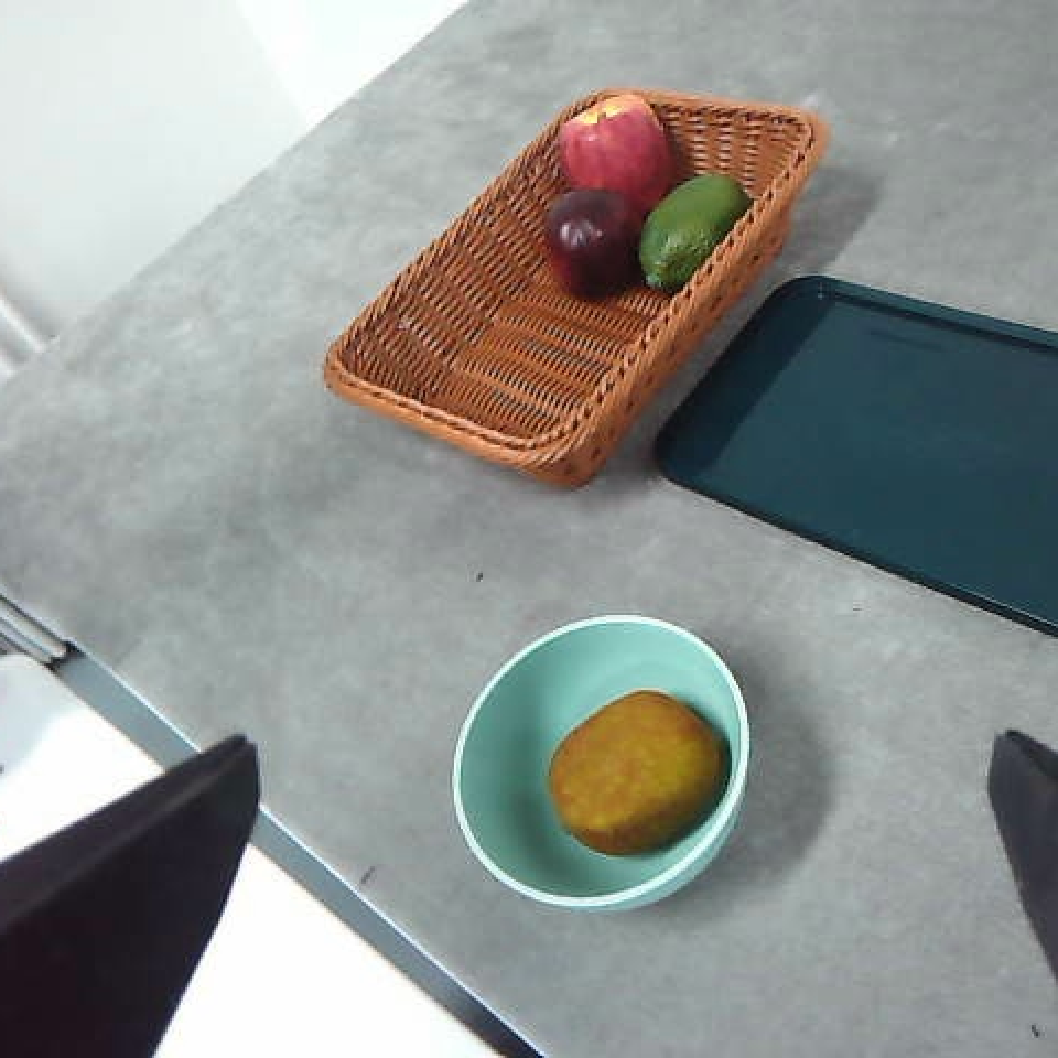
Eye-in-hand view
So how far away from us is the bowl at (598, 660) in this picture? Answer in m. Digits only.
0.434

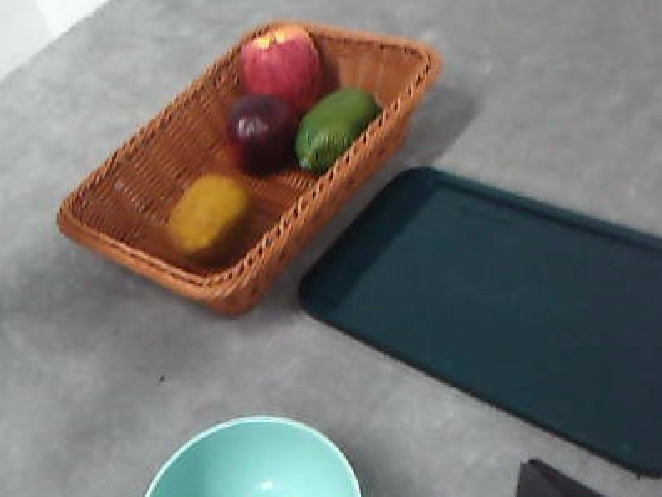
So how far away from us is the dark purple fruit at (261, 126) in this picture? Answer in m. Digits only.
0.592

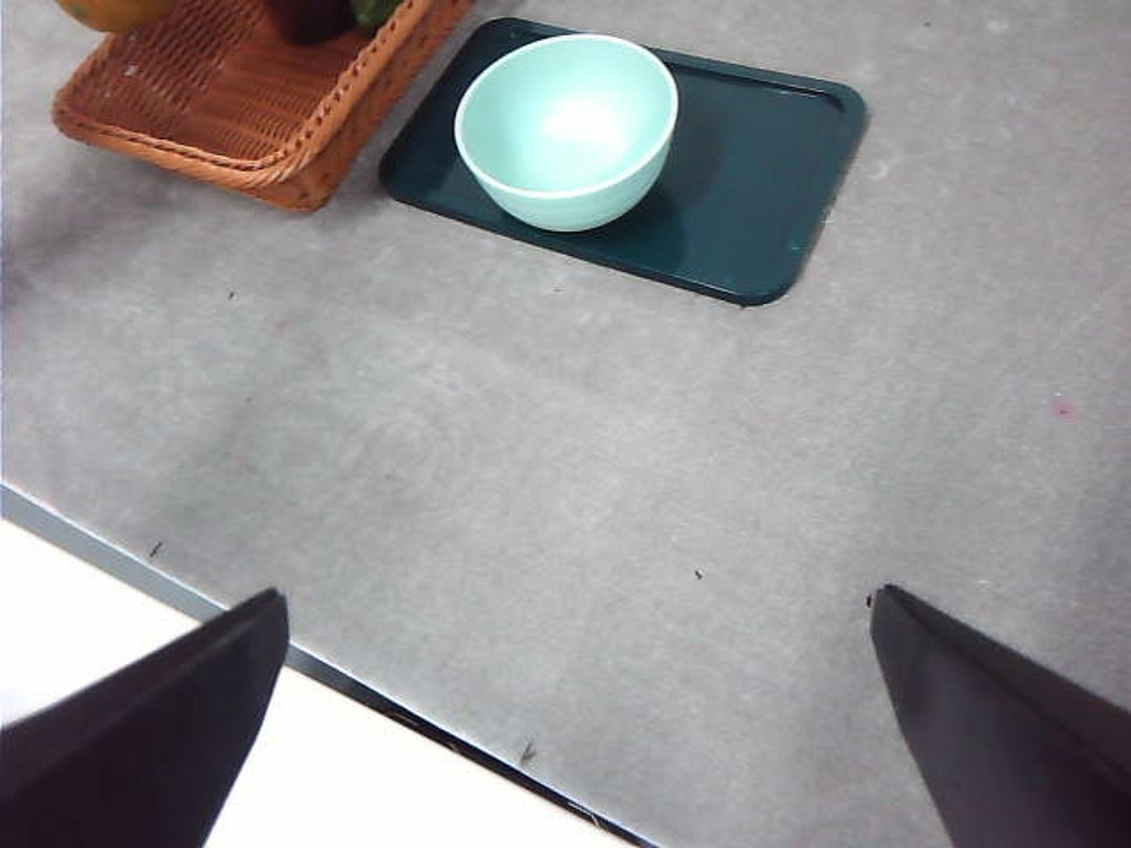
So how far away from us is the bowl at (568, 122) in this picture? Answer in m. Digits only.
0.479

